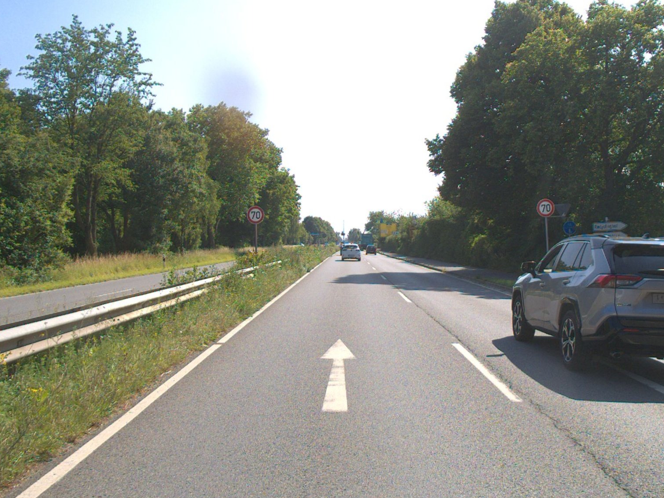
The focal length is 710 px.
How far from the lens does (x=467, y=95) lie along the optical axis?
3749 centimetres

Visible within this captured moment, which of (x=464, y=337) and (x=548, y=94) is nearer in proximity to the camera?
(x=464, y=337)

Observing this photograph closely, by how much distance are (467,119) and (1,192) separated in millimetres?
22573

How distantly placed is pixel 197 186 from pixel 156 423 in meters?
55.2

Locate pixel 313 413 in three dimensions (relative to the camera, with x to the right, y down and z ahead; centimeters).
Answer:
(-17, 144, 654)

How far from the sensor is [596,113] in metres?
30.2

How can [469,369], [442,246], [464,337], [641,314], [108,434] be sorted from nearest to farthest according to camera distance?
[108,434] → [641,314] → [469,369] → [464,337] → [442,246]

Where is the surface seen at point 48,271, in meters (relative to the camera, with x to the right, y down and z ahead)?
(-13.23, 1.00, 33.77)

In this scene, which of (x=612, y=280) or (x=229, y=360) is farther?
(x=229, y=360)

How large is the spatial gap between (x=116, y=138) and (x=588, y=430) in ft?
131

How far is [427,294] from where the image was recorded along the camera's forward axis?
73.2ft

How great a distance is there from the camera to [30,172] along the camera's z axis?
102 feet

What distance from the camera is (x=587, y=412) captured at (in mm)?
6561

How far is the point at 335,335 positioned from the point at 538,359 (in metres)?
3.64

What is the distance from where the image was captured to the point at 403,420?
6249 mm

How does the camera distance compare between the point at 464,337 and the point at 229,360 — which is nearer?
the point at 229,360

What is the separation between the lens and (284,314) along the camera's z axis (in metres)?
15.5

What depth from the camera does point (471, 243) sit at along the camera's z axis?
48.9m

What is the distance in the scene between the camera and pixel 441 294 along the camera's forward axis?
22.4 m

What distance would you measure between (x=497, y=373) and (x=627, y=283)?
74.1 inches

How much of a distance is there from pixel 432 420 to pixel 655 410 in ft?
7.25

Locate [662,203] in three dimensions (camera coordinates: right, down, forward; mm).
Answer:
(14930, -1959, 31366)

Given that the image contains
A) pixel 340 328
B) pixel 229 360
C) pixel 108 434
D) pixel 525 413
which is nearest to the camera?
pixel 108 434
